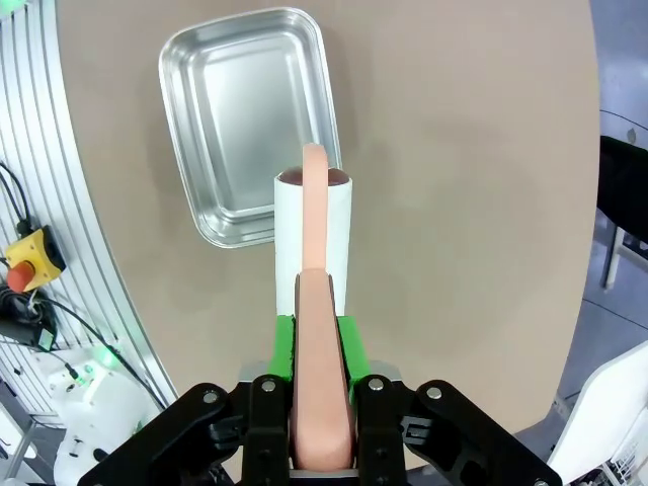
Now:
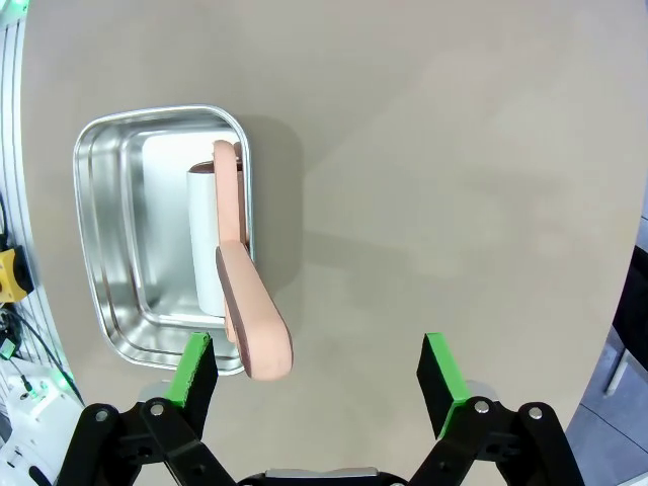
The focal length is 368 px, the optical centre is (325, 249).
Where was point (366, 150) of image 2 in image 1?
[392, 40]
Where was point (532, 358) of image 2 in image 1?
[546, 198]
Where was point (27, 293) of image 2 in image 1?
[61, 271]
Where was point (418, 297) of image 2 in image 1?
[451, 150]
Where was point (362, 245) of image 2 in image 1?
[402, 113]
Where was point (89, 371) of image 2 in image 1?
[160, 303]
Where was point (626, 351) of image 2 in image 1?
[616, 243]
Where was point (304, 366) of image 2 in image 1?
[370, 230]
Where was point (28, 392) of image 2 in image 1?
[75, 380]
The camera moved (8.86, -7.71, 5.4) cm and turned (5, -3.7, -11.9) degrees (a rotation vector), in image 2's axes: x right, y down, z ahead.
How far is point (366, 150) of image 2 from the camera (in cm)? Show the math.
Match in image 1: (392, 40)
Lens distortion: too large to triangulate
Depth ≈ 25.4 cm
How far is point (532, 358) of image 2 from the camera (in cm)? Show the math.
Match in image 1: (546, 198)
Lens distortion: too large to triangulate
Depth ≈ 31.0 cm
